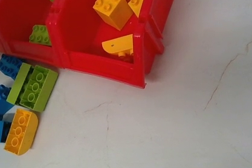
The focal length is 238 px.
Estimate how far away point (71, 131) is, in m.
0.330
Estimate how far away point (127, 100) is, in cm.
30.7
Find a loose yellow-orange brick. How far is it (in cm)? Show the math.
Location: (20, 131)
Edge pixels: (15, 154), (29, 110)
Size in the image = √((29 − 15)² + (154 − 110)²) = 46 px
Actual size ≈ 6.5 cm
Distance = focal length × actual size ÷ size in the image = 238 × 6.5 ÷ 46 = 33.6 cm
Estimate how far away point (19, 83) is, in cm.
35.1
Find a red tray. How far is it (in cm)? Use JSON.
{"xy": [101, 63], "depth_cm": 28.5}
